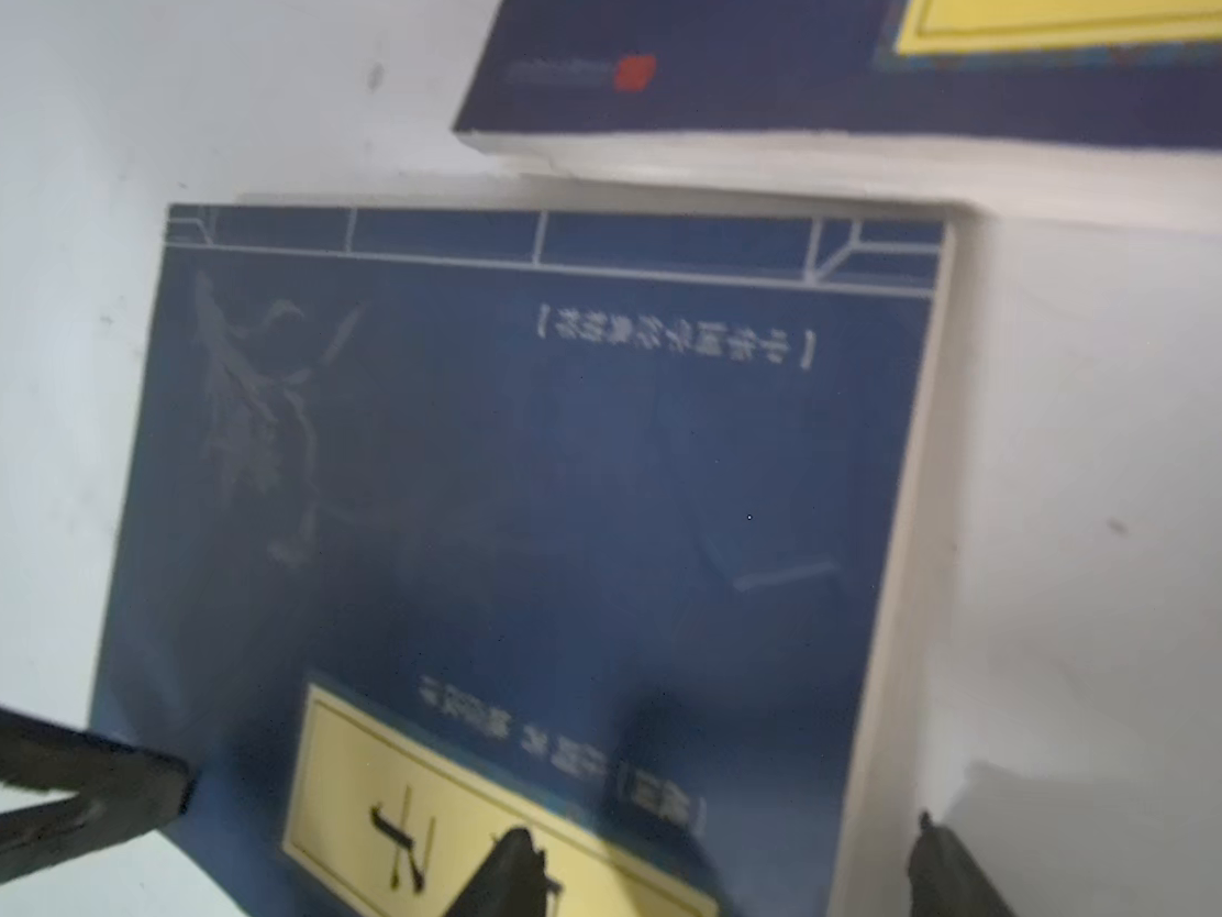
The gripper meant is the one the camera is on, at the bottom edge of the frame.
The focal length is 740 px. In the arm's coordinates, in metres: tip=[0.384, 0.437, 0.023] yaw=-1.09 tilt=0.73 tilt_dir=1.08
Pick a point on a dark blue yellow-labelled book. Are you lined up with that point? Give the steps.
Dark blue yellow-labelled book: pixel (544, 504)
Spot straight below the gripper: (727, 857)
Gap right in the image ≈ -0.033 m
Gap up in the image ≈ 0.045 m
Image right, in the arm's axes = (cos(yaw), sin(yaw)) = (cos(-1.09), sin(-1.09)) = (0.462, -0.887)
Image up, in the arm's axes = (-sin(yaw), cos(yaw)) = (0.887, 0.462)
Move = gap right × image right + gap up × image up = -0.033 × (0.462, -0.887) + 0.045 × (0.887, 0.462) = (0.025, 0.050) m
Target = tip + move = (0.384, 0.437) + (0.025, 0.050) = (0.409, 0.487) m
Length of the move = √(0.025² + 0.050²) = 0.056 m
Lined up (within 0.02 m)? 0.056 ≥ 0.02, so no
